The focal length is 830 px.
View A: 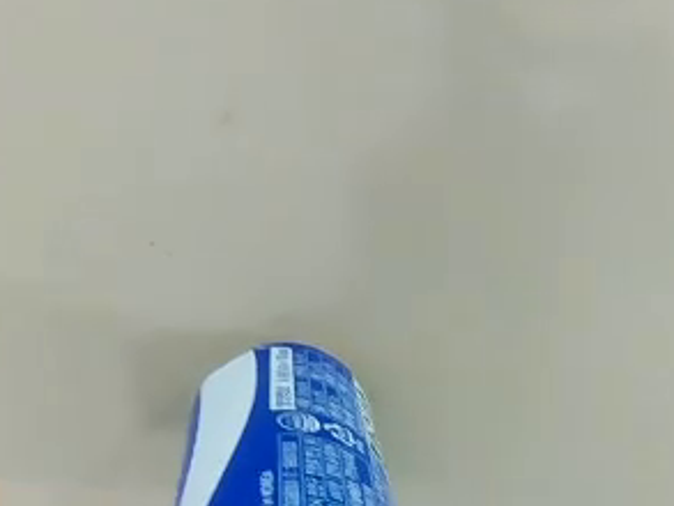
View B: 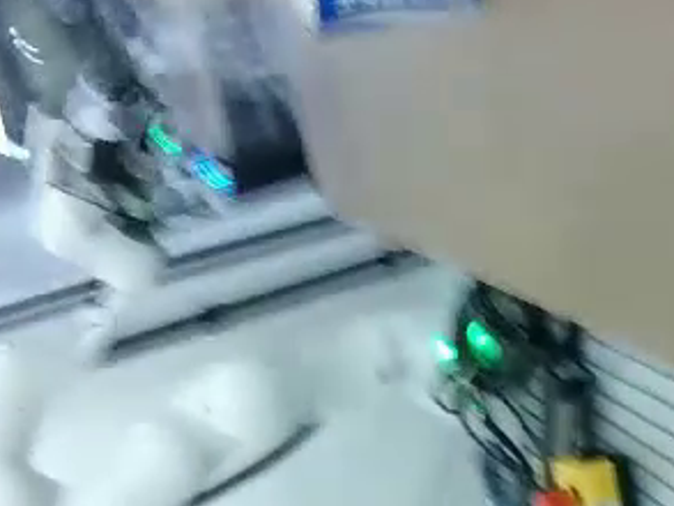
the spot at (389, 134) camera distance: 35.0 in
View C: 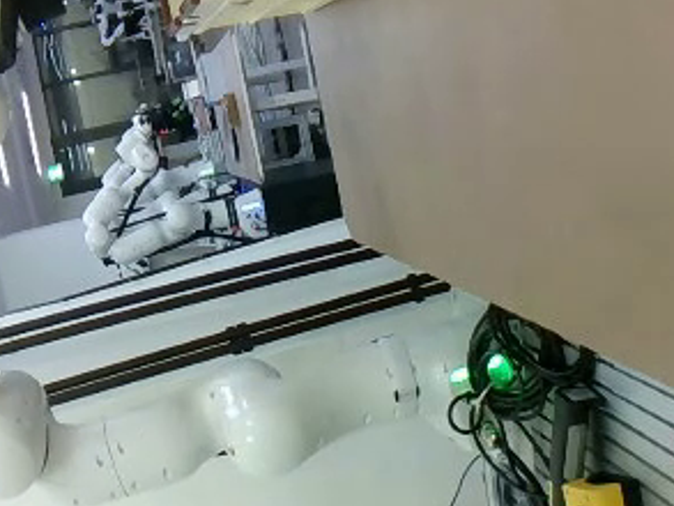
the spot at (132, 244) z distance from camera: 134.0 in
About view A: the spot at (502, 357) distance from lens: 9.4 in
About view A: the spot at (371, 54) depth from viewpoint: 8.3 in
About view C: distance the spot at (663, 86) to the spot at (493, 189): 10.6 in
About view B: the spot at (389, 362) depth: 41.1 in
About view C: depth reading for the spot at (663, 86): 17.5 in
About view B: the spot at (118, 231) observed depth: 41.8 in
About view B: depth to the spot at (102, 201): 40.7 in
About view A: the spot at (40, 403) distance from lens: 9.2 in
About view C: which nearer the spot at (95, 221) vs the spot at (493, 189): the spot at (493, 189)
